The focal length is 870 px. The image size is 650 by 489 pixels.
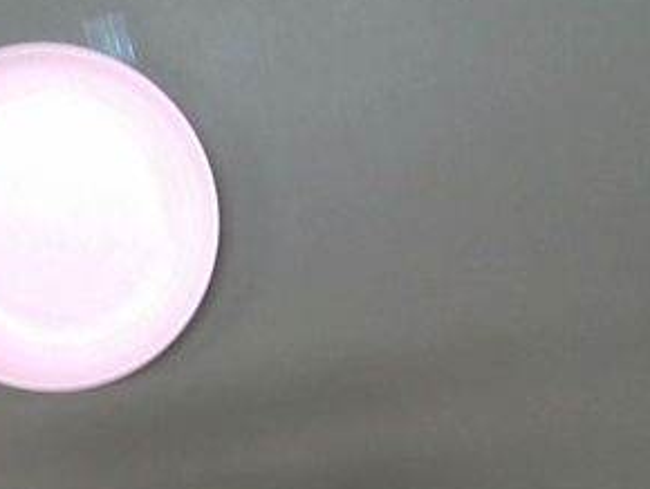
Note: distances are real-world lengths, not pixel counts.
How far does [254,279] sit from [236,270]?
0.040ft

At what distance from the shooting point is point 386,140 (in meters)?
0.533

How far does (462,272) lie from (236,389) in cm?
15.5

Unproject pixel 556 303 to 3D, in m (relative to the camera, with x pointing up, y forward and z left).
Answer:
(-0.038, 0.548, -0.140)

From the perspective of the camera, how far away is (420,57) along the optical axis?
53.3cm

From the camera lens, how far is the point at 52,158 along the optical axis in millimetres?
505

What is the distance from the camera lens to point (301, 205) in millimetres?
530

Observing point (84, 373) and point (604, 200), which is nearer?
point (84, 373)

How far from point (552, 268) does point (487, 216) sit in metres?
0.051

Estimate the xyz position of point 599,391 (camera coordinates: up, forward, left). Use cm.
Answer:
(-9.2, 55.3, -17.0)

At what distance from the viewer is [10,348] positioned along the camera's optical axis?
500mm

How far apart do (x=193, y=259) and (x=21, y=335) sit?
4.52 inches

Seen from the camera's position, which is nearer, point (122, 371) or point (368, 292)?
point (122, 371)

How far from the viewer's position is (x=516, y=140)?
0.541 m

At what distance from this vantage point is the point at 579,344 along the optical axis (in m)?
0.550

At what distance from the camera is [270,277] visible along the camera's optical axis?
1.737 feet

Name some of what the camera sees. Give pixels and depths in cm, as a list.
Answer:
- pink plate [48, 214]: 50.6 cm
